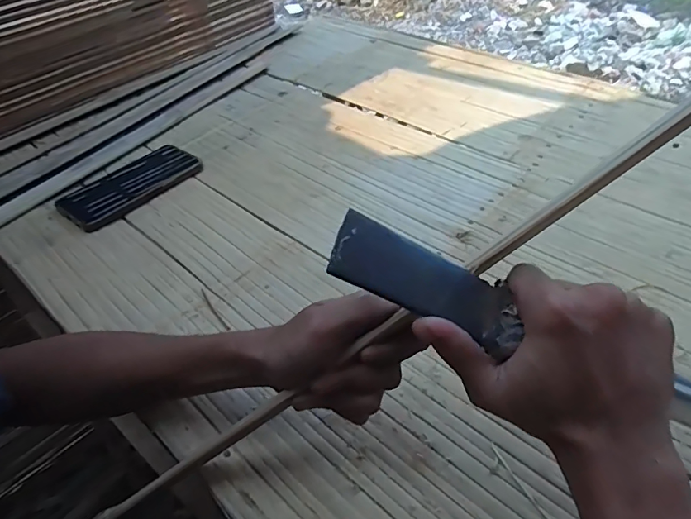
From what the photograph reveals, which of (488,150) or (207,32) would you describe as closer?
(488,150)

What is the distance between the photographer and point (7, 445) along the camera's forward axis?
3.073 ft

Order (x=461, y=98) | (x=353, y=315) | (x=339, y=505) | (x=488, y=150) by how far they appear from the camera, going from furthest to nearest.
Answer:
(x=461, y=98), (x=488, y=150), (x=339, y=505), (x=353, y=315)

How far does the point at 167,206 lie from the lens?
0.564m

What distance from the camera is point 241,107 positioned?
2.392 feet

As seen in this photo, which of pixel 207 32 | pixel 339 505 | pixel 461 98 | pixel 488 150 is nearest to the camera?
pixel 339 505

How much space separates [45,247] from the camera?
500mm

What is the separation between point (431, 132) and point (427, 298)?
0.489 metres

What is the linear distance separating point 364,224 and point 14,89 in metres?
0.707

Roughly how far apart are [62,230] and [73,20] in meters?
0.414

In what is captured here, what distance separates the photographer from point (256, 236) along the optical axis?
0.515 meters

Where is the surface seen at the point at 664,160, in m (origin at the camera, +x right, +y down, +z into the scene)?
(0.394, -0.122, 0.571)

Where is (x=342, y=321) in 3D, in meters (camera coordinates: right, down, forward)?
(-0.002, 0.035, 0.260)

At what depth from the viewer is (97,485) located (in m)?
1.066

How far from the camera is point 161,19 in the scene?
797 millimetres

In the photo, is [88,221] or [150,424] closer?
[150,424]

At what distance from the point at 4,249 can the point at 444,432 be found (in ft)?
1.610

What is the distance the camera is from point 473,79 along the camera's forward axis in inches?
30.30

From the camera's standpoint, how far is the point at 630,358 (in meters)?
0.222

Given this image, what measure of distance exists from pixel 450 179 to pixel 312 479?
0.389 m

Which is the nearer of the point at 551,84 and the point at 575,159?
the point at 575,159

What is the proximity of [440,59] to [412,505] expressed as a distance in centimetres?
74.3

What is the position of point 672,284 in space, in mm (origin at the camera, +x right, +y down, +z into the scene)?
(307, 24, 433)
